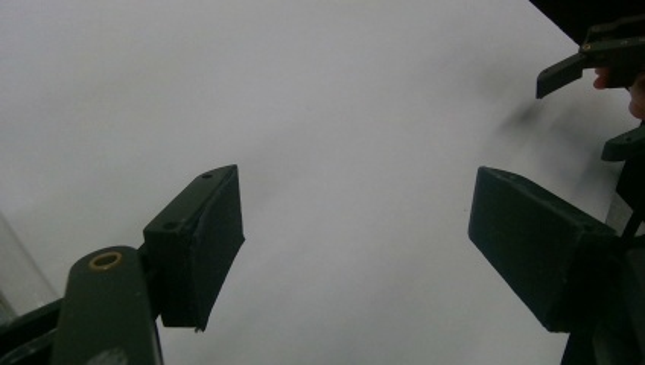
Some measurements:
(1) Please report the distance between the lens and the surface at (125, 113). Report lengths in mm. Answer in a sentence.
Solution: Measured from the camera, the surface at (125, 113) is 195 mm away.
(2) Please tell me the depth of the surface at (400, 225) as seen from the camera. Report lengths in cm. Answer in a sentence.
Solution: Looking through the camera, the surface at (400, 225) is about 22.8 cm away.
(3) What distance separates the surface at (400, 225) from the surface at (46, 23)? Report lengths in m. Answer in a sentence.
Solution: The actual distance between the surface at (400, 225) and the surface at (46, 23) is close to 0.258 m.
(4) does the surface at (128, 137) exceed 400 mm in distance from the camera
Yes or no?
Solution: no
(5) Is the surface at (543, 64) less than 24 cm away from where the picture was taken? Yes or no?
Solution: no
